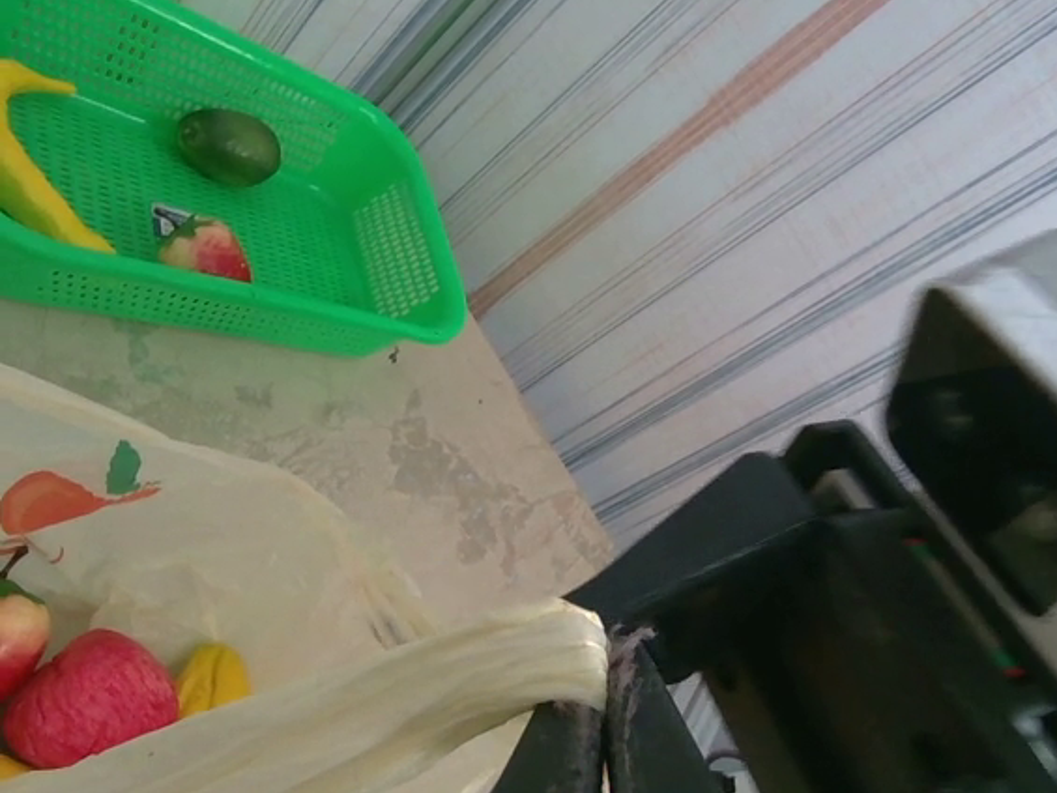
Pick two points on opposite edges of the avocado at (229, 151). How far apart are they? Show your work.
True size ~ 5.9 cm
Edges: (229, 111), (229, 186)
Apparent size = 186 - 111 = 75 px
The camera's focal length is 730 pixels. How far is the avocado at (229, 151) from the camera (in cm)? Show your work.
Distance = focal length * true size / apparent size = 730 * 5.9 / 75 = 57.4 cm
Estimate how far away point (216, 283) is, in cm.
45.5
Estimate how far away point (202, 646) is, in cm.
37.6
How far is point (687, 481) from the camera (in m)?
0.845
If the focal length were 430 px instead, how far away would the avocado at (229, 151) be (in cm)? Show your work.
Distance = focal length * true size / apparent size = 430 * 5.9 / 75 = 33.8 cm
